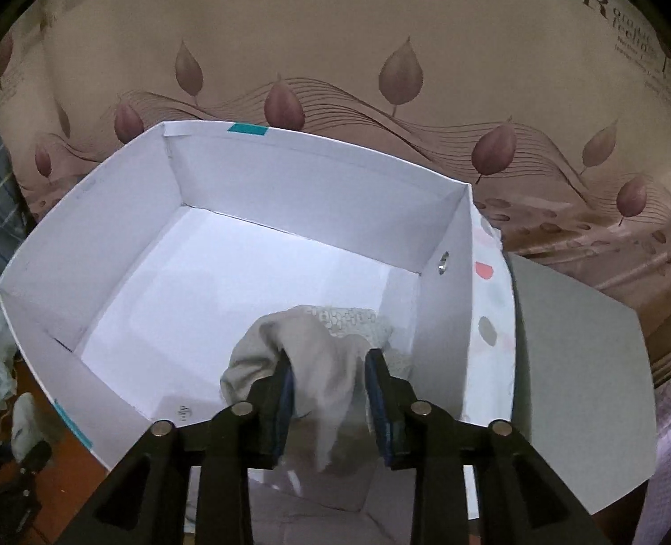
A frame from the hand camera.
At which pixel can you see the white shoe box, and how far away, in centimetres? Answer: <310, 183>, 22.1 cm
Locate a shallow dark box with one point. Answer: not in view
